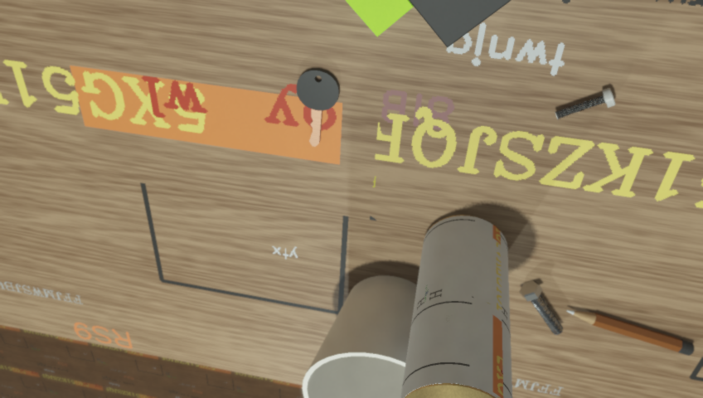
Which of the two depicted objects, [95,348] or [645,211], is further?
[95,348]

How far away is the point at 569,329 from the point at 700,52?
0.664 feet

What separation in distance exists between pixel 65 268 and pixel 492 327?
13.77 inches

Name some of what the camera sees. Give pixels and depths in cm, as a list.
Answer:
- bolt [588, 104]: 30.2 cm
- can [461, 314]: 29.3 cm
- key [317, 96]: 33.2 cm
- cup [366, 333]: 35.2 cm
- pencil [636, 332]: 38.4 cm

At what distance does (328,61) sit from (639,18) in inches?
6.15

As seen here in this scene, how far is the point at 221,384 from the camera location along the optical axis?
2.160m

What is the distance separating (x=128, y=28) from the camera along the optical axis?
13.14 inches

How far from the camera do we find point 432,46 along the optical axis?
30.6cm

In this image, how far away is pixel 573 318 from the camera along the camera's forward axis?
39.8 cm

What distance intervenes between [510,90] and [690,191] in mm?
118

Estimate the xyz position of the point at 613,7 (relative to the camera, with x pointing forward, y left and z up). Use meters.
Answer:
(0.278, -0.124, 0.091)

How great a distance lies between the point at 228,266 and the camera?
17.04 inches

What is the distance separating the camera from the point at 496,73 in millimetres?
308

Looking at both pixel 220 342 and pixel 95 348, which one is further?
pixel 95 348

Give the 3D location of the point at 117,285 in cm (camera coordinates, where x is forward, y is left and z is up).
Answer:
(47.1, 18.8, -7.0)

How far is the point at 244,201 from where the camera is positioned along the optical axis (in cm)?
39.3

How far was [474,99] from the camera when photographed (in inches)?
12.55

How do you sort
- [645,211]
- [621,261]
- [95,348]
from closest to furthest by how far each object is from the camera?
[645,211] → [621,261] → [95,348]
